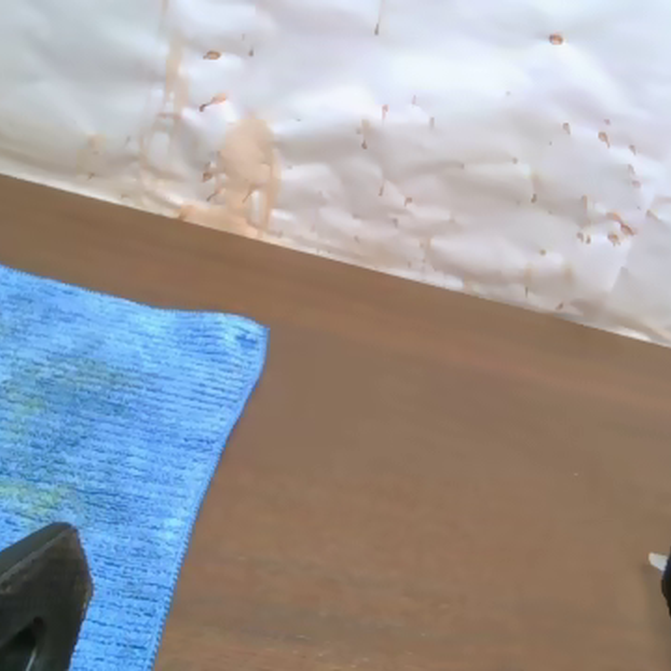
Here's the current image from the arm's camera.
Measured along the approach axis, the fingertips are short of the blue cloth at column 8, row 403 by 19 cm.
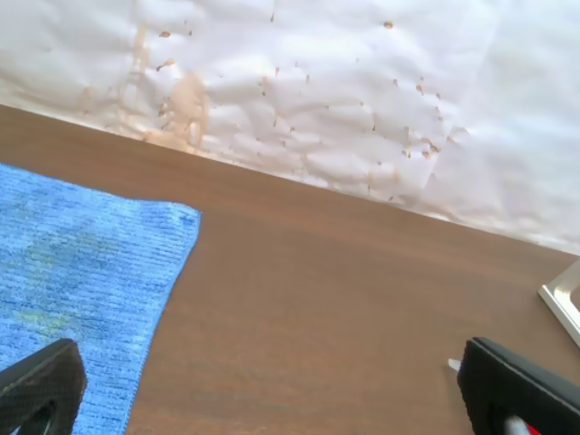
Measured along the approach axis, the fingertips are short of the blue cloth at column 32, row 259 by 19 cm.
